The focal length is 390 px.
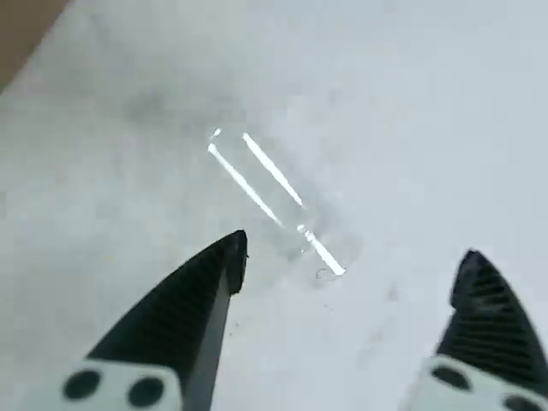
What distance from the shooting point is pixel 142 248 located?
0.21 m

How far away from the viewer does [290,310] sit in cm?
23.4

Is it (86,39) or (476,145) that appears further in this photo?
(476,145)

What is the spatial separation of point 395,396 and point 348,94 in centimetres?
20.2

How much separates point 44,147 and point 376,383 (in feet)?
0.79

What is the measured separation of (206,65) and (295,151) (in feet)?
0.23

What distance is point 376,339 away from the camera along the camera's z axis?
0.836 feet

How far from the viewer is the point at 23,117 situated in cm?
19.0

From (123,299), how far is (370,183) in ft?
0.53

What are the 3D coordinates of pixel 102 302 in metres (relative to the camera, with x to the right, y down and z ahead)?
(-0.096, 0.052, 0.208)

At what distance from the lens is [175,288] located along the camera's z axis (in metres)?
0.11

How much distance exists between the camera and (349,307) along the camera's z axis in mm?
248

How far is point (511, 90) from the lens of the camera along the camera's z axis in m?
0.28

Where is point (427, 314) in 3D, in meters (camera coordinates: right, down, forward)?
(0.101, 0.075, 0.266)

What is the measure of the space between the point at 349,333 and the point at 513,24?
0.25 metres

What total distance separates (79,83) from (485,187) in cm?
26.7

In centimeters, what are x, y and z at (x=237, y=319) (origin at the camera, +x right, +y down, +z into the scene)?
(-2.5, 6.7, 22.5)

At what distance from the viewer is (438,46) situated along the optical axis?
0.865ft

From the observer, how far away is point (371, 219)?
24.9 cm
